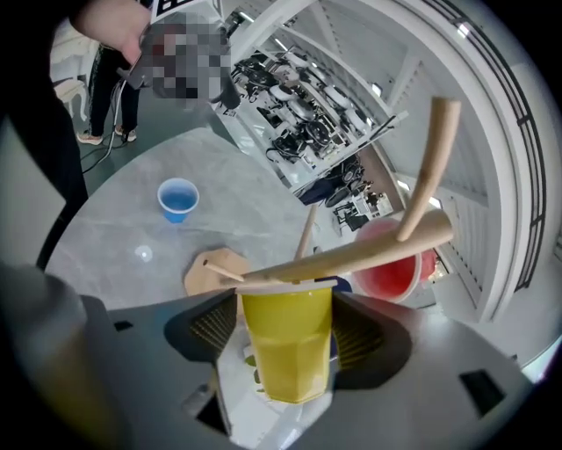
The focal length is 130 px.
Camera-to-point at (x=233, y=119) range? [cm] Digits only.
203.5
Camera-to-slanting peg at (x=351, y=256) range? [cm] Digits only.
8.0
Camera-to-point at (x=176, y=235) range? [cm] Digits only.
23.3
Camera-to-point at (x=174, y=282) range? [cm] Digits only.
19.8
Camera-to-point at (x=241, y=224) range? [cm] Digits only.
35.9
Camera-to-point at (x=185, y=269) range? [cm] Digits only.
22.3
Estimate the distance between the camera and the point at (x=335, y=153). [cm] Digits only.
137.4
